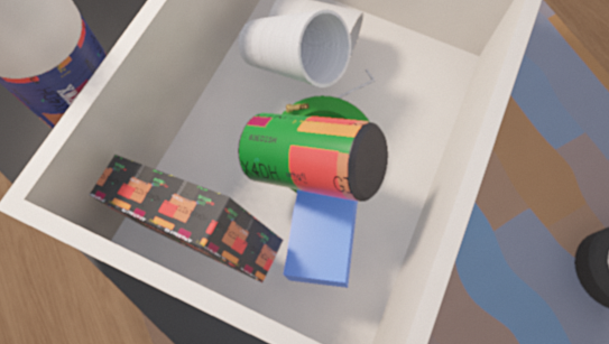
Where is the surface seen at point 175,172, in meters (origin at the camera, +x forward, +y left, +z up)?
(0.538, 0.137, 0.001)

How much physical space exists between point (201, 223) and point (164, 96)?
0.560 ft

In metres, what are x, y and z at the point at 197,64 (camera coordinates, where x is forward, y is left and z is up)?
(0.524, 0.112, 0.114)

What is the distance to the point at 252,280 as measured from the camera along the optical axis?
50.2 centimetres

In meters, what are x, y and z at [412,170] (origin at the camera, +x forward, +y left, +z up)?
(0.540, -0.117, 0.001)

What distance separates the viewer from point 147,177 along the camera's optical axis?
0.414 metres

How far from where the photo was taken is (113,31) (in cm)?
59.8

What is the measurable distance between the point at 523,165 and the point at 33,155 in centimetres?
53.3

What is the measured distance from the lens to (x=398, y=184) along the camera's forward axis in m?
0.535

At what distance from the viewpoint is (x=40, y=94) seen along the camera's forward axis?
1.409ft

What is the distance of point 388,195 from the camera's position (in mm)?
531

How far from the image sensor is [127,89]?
1.366 feet

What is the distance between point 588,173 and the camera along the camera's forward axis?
21.47 inches

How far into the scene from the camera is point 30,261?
140.4 cm
